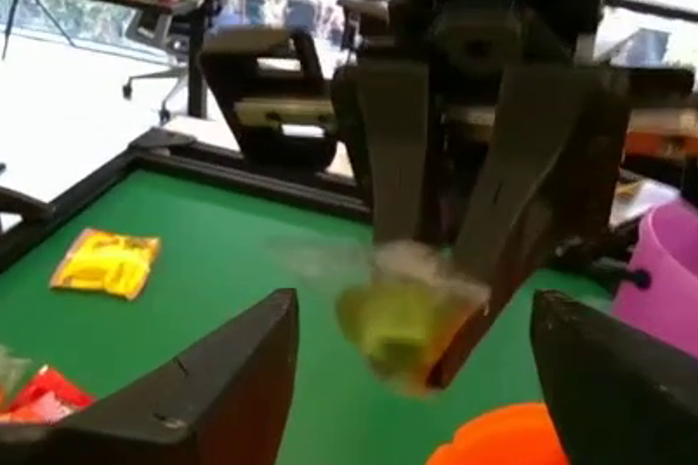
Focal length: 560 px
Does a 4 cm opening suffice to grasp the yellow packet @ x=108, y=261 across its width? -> no
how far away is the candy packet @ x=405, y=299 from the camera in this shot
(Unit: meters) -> 0.116 m
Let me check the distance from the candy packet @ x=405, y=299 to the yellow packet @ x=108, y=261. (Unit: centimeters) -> 42.6 cm
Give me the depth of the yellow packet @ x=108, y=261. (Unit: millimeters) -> 482 mm
